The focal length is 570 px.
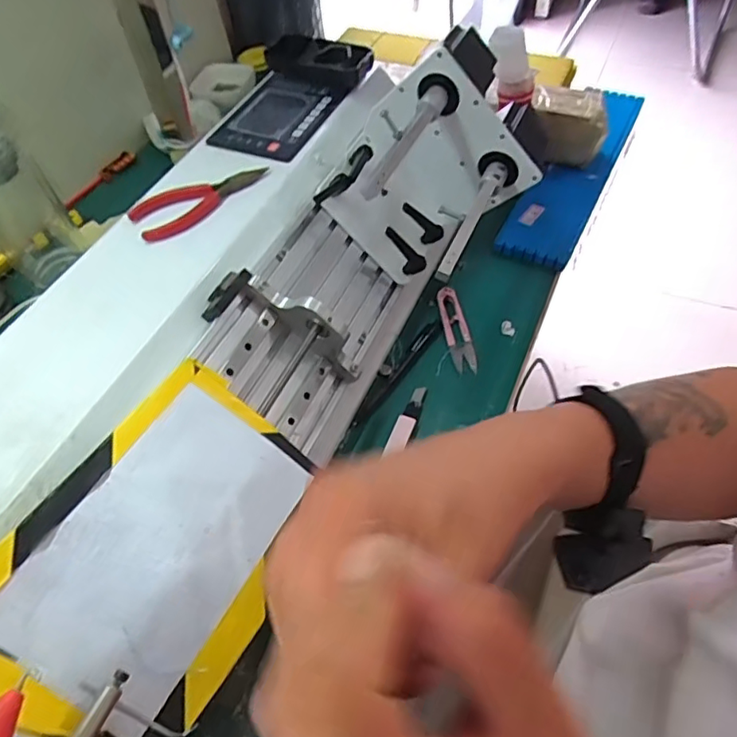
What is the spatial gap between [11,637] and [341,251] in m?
0.369

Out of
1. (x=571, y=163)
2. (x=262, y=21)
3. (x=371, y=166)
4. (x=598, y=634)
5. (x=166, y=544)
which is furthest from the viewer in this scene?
(x=262, y=21)

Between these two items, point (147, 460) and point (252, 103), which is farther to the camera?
point (252, 103)

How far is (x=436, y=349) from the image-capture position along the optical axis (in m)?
0.543

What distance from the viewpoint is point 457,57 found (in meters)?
0.447

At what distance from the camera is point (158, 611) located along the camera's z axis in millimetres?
324

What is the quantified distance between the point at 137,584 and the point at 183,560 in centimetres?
2.7

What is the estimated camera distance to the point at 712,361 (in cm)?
176.4

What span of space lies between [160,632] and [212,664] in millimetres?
36

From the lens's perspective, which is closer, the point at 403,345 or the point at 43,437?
the point at 43,437

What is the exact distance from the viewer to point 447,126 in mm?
487

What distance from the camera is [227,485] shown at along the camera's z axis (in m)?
0.361

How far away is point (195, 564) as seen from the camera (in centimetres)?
34.2

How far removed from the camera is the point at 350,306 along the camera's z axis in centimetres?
50.2

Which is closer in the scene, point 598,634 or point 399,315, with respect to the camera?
point 598,634

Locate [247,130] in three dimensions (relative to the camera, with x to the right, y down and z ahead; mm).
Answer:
(-115, -228, 547)

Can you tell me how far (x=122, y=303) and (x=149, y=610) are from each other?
0.723ft

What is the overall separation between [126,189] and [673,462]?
72.7 cm

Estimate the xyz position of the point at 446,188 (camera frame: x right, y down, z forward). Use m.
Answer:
(0.073, -0.170, 0.539)

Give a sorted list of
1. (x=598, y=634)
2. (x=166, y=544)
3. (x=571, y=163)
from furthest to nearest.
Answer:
(x=571, y=163), (x=598, y=634), (x=166, y=544)

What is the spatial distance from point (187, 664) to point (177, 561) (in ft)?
0.188

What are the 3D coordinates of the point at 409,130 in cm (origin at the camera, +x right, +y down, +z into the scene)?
(3.1, -18.3, 43.9)

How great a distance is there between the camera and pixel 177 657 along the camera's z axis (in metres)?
0.325
